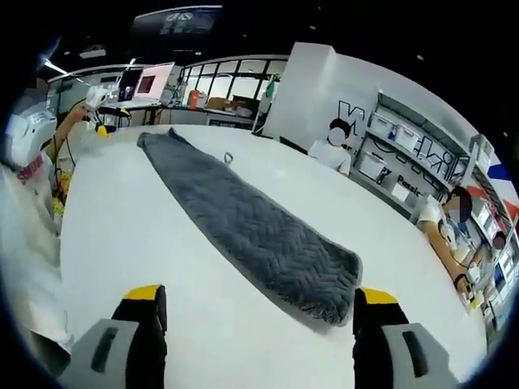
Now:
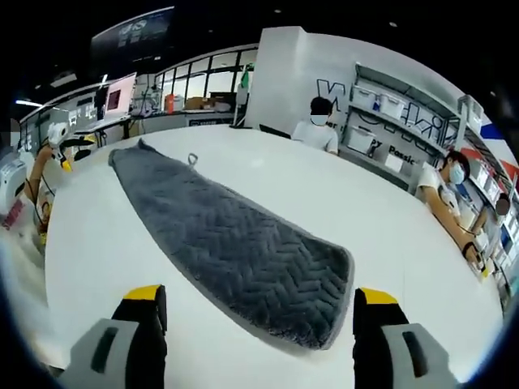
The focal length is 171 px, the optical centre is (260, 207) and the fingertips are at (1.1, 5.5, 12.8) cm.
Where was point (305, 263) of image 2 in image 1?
[325, 261]
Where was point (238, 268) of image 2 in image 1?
[275, 256]
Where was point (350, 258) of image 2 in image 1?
[360, 262]
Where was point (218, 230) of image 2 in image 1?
[255, 223]
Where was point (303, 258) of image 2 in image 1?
[323, 257]
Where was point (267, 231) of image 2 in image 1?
[295, 231]
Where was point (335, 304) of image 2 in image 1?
[349, 292]
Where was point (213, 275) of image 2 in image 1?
[254, 259]
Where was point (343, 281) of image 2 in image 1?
[354, 277]
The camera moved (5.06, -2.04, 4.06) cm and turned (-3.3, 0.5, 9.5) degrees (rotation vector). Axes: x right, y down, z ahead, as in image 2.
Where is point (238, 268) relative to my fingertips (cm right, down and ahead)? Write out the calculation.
Match in image 1: (275, 256)
Lens distortion: small
Corrected for the turn = (275, 256) rotated by (3.3, -0.5, -9.5) degrees = (280, 243)
Disparity in x = 280 - 238 = 42 px
Pixels from centre = 280 - 260 = 20 px
Depth = (focal length × move right - pixels from centre × move ahead) / disparity = (171 × 5.06 - 20 × 4.06) / 42 = (865.26 - 81.2) / 42 = 784.06 / 42 = 18.7 cm
Right of the camera ≈ -2.5 cm
Down from the camera ≈ 7.0 cm
From the fingertips = (right, down, depth) - fingertips = (-2.5, 7.0, 18.7) - (1.1, 5.5, 12.8) = (-3.6, 1.5, 5.9) cm
Is that point where the fingertips would close? no
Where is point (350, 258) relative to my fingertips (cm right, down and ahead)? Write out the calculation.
Match in image 1: (360, 262)
Lens distortion: large, but it mostly cancels out here
Corrected for the turn = (360, 262) rotated by (3.3, -0.5, -9.5) degrees = (363, 234)
Disparity in y = 234 - 258 = -24 px
Pixels from centre = 234 - 207 = 27 px
Depth = (focal length × move down - pixels from centre × move ahead) / disparity = (171 × (-2.04) - 27 × 4.06) / (-24) = (-348.84 - 109.62) / (-24) = -458.46 / (-24) = 19.1 cm
Right of the camera ≈ 11.6 cm
Down from the camera ≈ 6.6 cm
From the fingertips = (right, down, depth) - fingertips = (11.6, 6.6, 19.1) - (1.1, 5.5, 12.8) = (10.5, 1.1, 6.3) cm
Is that point where the fingertips would close? no
